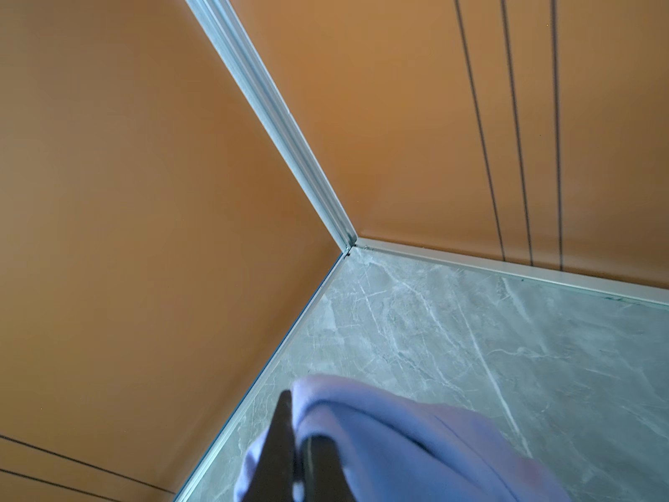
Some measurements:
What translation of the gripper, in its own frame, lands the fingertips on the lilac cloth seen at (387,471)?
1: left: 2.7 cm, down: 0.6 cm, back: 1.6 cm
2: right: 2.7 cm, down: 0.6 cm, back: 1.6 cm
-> 2
